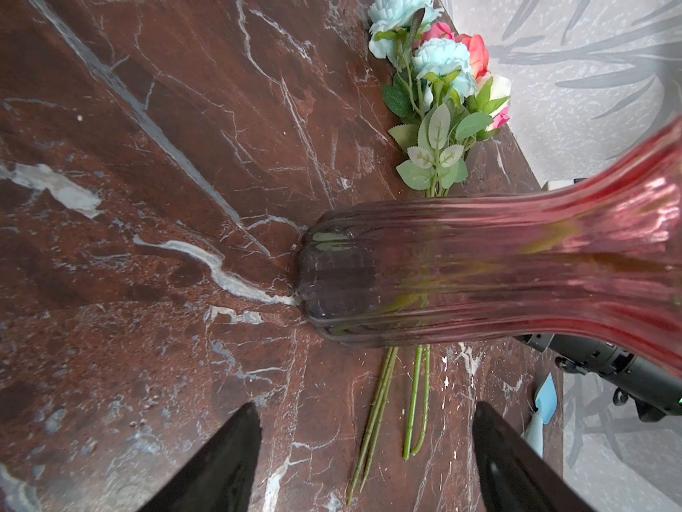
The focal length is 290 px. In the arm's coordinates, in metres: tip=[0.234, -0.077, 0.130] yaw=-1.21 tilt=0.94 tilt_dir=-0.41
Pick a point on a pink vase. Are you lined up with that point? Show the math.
Pink vase: pixel (635, 258)
Going straight down, the gripper lands at: (226, 364)
Error right in the picture ≈ 0.047 m
Error up in the picture ≈ 0.048 m
Picture right, in the arm's axes = (cos(yaw), sin(yaw)) = (cos(-1.21), sin(-1.21)) = (0.353, -0.936)
Picture up, in the arm's axes = (-sin(yaw), cos(yaw)) = (0.936, 0.353)
Move = error right * picture right + error up * picture up = 0.047 * (0.353, -0.936) + 0.048 * (0.936, 0.353) = (0.062, -0.027) m
Goal = tip + move = (0.234, -0.077) + (0.062, -0.027) = (0.296, -0.104) m
Length of the move = sqrt(0.062^2 + (-0.027)^2) = 0.068 m
Lined up (within 0.02 m)? 0.068 >= 0.02, so no
